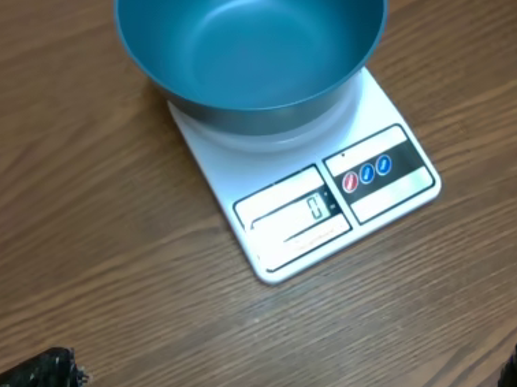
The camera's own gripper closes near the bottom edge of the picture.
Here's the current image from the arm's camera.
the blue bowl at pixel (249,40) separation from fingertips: 29.8cm.
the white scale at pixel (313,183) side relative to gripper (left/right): Right.
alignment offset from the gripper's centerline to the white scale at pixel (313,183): Right: 1.3cm / down: 4.8cm.
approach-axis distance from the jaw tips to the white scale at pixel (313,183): 22.8cm.
